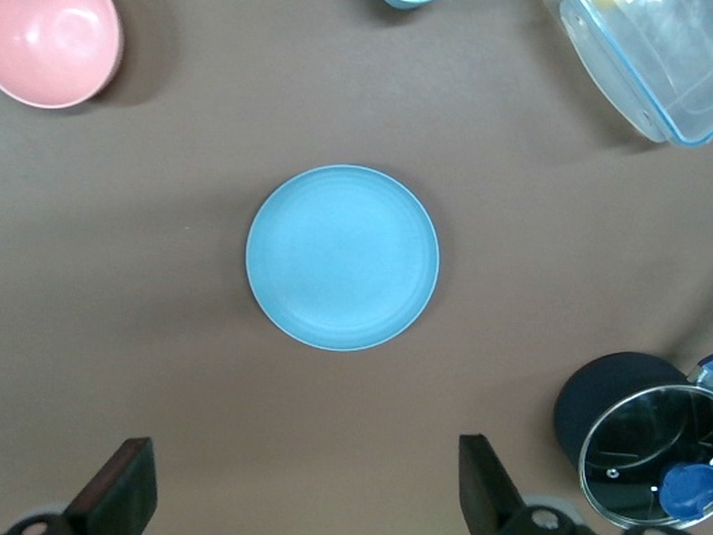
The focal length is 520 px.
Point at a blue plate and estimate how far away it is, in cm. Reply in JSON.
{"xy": [341, 258], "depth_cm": 56.0}
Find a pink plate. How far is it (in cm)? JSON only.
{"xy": [43, 35], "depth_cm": 49.5}
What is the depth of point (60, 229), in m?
0.559
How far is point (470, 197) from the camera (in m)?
0.544
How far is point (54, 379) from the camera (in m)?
0.603
